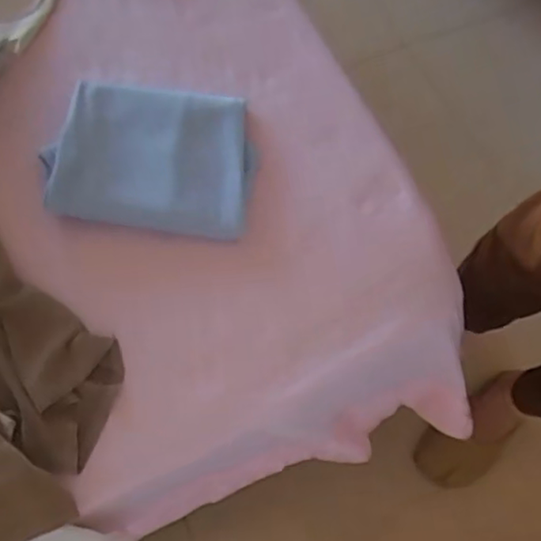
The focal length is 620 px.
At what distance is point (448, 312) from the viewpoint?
633mm

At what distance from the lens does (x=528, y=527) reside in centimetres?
101.2

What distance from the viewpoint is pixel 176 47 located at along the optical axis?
0.70 metres

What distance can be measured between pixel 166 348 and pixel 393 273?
0.768ft

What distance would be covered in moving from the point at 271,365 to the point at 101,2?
1.546 ft

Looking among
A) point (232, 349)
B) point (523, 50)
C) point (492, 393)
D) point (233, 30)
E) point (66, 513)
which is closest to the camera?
point (66, 513)

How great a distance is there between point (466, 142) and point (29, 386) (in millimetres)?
1165

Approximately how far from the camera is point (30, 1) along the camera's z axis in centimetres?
69.6

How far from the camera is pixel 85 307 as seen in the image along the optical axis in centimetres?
57.6

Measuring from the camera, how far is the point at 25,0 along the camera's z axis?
69.3cm

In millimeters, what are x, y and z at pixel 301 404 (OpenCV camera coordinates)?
(30, 127, 607)

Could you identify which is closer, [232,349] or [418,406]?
[232,349]

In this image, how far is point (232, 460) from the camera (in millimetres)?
633

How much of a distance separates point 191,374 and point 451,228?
40.28 inches

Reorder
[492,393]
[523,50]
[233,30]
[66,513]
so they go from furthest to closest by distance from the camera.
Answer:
[523,50] → [492,393] → [233,30] → [66,513]

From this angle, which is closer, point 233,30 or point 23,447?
point 23,447

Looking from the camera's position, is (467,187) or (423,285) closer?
(423,285)

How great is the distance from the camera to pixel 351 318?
23.97 inches

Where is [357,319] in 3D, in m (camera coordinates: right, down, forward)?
(0.085, 0.047, 0.609)

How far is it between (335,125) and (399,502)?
25.49 inches

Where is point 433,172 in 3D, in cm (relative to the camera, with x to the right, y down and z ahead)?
(37.4, -22.7, 141.7)

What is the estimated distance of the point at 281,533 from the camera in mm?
961

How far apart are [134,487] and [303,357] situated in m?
0.19
